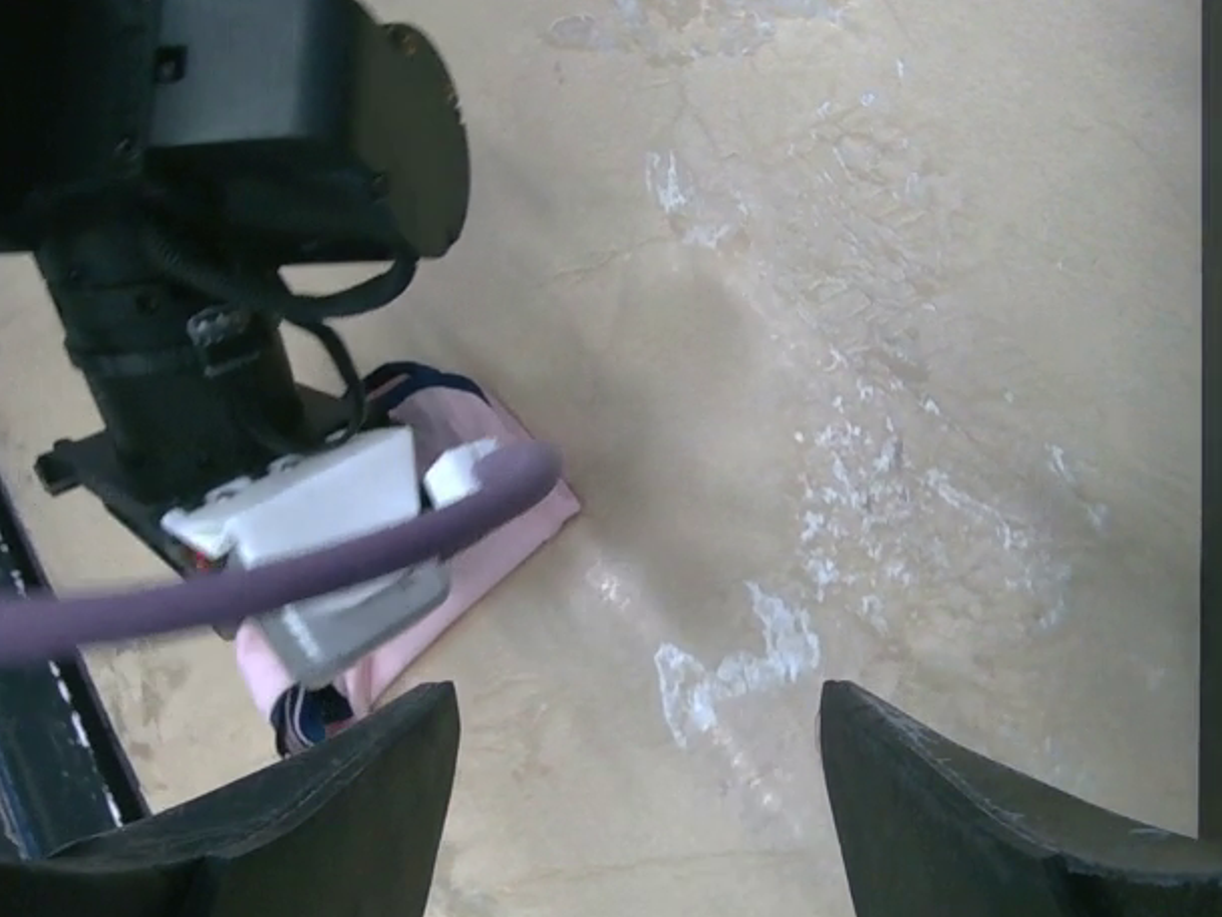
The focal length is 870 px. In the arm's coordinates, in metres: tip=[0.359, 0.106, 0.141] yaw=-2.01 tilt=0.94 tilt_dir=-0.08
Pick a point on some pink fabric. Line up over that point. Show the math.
Pink fabric: at (450, 420)
Spot straight below the gripper: (825, 646)
Offset right in the image ≈ -0.121 m
Offset up in the image ≈ 0.076 m
Image right, in the arm's axes = (cos(yaw), sin(yaw)) = (cos(-2.01), sin(-2.01)) = (-0.425, -0.905)
Image up, in the arm's axes = (-sin(yaw), cos(yaw)) = (0.905, -0.425)
Move = offset right × image right + offset up × image up = -0.121 × (-0.425, -0.905) + 0.076 × (0.905, -0.425) = (0.120, 0.077) m
New position = tip + move = (0.359, 0.106) + (0.120, 0.077) = (0.479, 0.183) m
Distance to move = √(0.120² + 0.077²) = 0.143 m
Lined up before the move (within 0.02 m)? 0.143 ≥ 0.02, so no
